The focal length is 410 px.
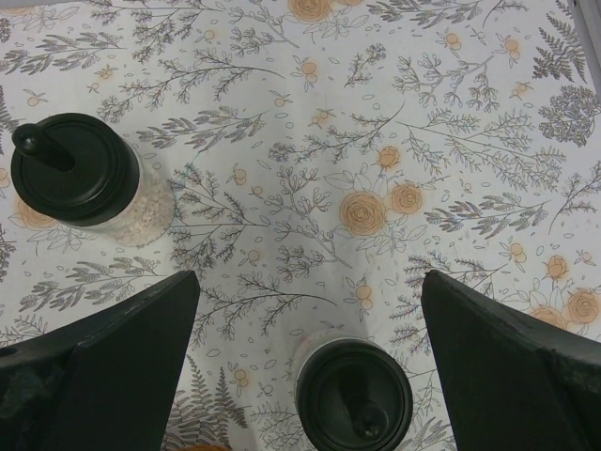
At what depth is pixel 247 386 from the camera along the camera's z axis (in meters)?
0.31

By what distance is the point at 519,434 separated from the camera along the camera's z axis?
0.255 ft

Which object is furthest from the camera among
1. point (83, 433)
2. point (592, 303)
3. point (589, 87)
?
point (589, 87)

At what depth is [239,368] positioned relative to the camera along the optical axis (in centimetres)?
31.6

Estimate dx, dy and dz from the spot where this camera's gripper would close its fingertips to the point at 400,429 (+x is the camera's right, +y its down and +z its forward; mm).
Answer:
(50, 88, 61)

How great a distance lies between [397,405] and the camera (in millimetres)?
212

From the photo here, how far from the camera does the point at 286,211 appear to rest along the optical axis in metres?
0.34

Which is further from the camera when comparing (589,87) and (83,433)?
(589,87)

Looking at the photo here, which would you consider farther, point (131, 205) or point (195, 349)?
point (195, 349)

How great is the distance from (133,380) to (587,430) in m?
0.09

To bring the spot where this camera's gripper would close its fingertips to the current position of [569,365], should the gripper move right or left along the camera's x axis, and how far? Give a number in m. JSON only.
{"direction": "right", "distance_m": 0.040}

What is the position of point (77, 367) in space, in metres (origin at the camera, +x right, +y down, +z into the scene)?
(-0.042, 0.027, 0.076)

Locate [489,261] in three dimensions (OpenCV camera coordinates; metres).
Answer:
(0.161, 0.031, 0.341)

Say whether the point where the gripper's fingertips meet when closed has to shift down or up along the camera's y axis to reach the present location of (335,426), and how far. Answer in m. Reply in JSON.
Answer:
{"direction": "down", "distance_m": 0.084}

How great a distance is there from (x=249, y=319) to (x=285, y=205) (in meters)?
0.10

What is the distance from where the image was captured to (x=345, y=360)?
0.21m

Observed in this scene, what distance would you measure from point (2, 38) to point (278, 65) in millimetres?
239

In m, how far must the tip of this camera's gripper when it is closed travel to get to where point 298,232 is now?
0.19

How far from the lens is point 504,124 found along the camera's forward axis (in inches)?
14.32

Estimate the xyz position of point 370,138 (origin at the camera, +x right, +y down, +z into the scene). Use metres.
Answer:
(0.061, -0.076, 0.355)

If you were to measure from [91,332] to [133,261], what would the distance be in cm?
25.3

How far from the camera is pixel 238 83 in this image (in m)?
0.36

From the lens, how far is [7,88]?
348 millimetres

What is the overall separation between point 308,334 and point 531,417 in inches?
10.11

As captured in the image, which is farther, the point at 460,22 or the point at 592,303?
the point at 460,22

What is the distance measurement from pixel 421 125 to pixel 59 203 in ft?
0.94

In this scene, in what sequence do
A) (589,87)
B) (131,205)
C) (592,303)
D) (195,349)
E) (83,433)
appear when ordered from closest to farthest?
(83,433), (131,205), (195,349), (592,303), (589,87)
